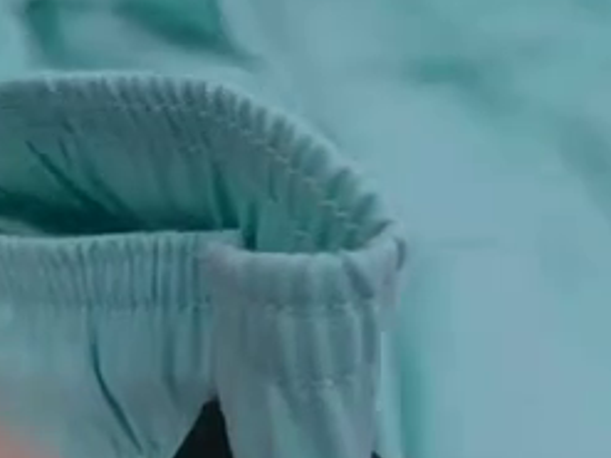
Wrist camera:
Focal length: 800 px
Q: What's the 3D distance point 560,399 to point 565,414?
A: 0.5 centimetres.
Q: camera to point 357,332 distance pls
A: 7.6 centimetres.
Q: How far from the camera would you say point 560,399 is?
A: 27.3 centimetres.
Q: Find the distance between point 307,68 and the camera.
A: 27.2 centimetres.
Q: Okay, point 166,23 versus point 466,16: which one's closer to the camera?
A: Point 166,23.
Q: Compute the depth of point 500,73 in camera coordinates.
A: 29.5 centimetres.
